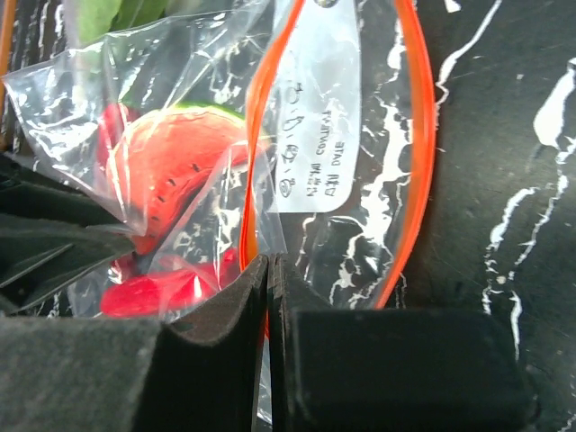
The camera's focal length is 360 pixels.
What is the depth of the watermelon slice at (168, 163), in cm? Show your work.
Physical span ≈ 6.1 cm
Opposite edges: (131, 123), (194, 190)
Span in pixels = √((194 − 131)² + (190 − 123)²) = 92 px
Depth = focal length × physical span / span in pixels = 360 × 6.1 / 92 = 23.9 cm
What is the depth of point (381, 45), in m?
0.168
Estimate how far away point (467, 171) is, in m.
0.144
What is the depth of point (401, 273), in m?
0.161
